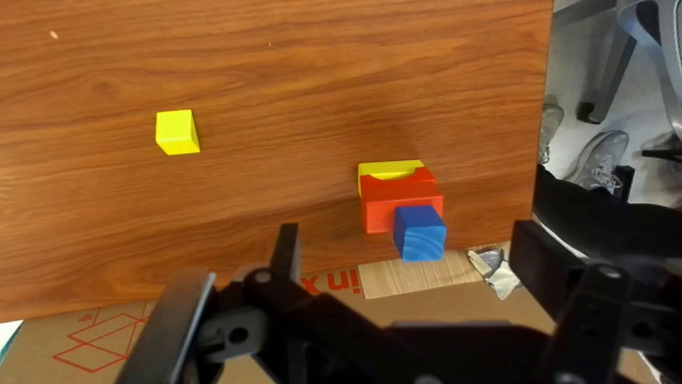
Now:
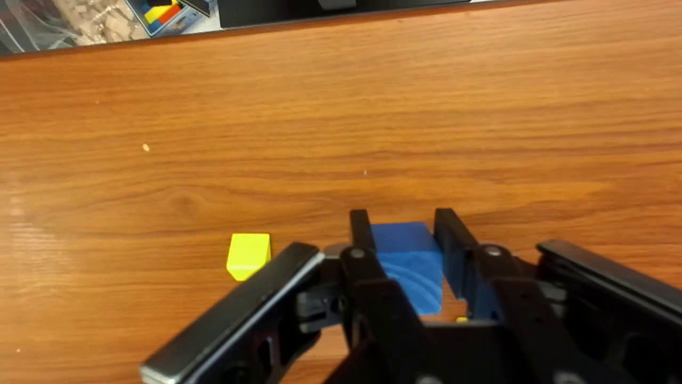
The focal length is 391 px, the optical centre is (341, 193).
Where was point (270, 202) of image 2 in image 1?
[188, 79]
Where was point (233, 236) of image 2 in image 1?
[158, 114]
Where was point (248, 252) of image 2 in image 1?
[174, 127]
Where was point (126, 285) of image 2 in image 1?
[64, 172]
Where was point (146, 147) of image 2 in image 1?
[54, 34]
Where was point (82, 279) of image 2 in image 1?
[19, 172]
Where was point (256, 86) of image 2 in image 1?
out of view
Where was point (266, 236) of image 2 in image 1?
[188, 111]
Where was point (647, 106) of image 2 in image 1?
out of view
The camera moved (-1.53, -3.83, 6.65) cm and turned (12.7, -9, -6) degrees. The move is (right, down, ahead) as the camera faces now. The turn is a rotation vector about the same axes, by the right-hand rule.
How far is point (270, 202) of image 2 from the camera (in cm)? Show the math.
Same point in image 1: (188, 79)
Lens distortion: small
Corrected for the turn = (188, 79) rotated by (-12.7, 9, 6) degrees = (267, 161)
Disparity in y = 161 - 202 = -41 px
Pixels from centre = 161 - 193 = -32 px
Depth = (focal length * move down - pixels from centre * move ahead) / disparity = (391 * (-3.83) - (-32) * 6.65) / (-41) = (-1497.53 - (-212.8)) / (-41) = -1284.73 / (-41) = 31.3 cm
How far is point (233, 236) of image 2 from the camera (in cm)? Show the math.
Same point in image 1: (158, 114)
Lens distortion: small
Corrected for the turn = (158, 114) rotated by (-12.7, 9, 6) degrees = (236, 190)
Disparity in y = 190 - 236 = -46 px
Pixels from centre = 190 - 193 = -3 px
Depth = (focal length * move down - pixels from centre * move ahead) / disparity = (391 * (-3.83) - (-3) * 6.65) / (-46) = (-1497.53 - (-19.95)) / (-46) = -1477.58 / (-46) = 32.1 cm
